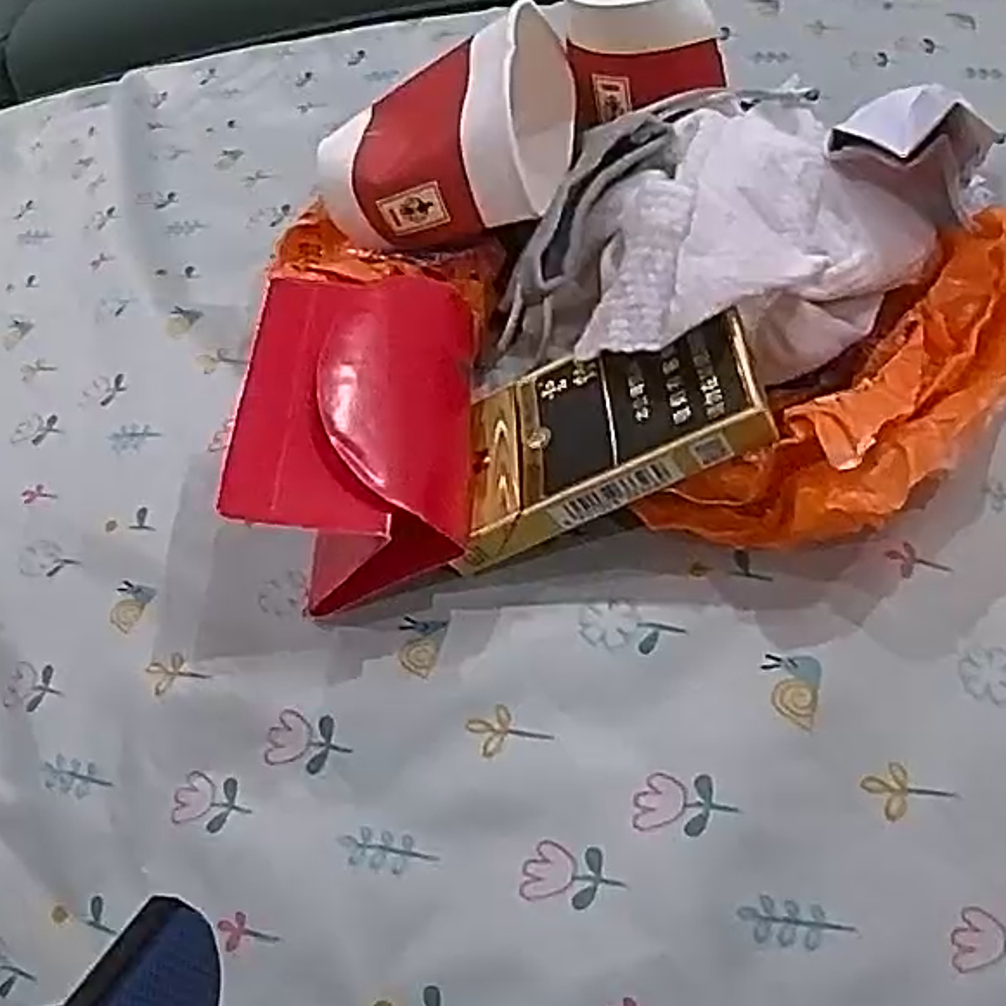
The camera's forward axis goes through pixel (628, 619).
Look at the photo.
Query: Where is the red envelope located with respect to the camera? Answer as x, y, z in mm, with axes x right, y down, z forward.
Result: (-71, -39, 266)
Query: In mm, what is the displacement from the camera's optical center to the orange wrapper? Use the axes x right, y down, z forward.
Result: (74, -50, 277)
